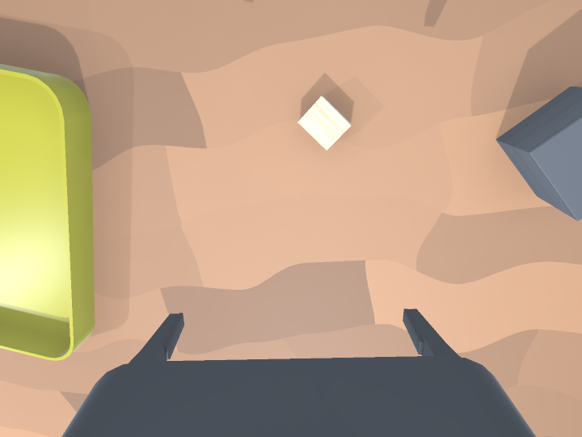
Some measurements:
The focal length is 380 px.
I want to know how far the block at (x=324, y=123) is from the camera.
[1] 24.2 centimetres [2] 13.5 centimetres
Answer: 1
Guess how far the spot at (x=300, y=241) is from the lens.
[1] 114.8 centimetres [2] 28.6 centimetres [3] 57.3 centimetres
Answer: 2
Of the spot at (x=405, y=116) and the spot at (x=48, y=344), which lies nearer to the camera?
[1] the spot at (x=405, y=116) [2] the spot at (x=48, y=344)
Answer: 1
